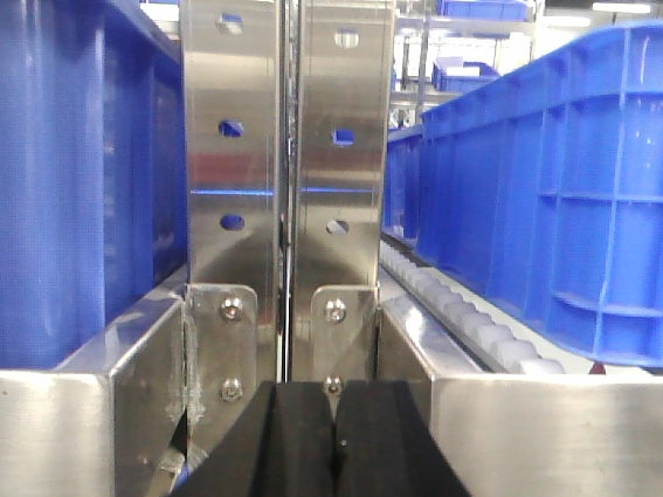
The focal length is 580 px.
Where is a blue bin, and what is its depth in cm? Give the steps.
Location: (568, 168)
Endpoints: (564, 47), (564, 346)
Size in the image = 346 - 47 = 299 px
Physical size ≈ 15.8 cm
Distance = focal length × physical size / size in the image = 580 × 15.8 / 299 = 30.6 cm
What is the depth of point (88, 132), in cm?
25.3
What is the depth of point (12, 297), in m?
0.23
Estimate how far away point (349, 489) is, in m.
0.07
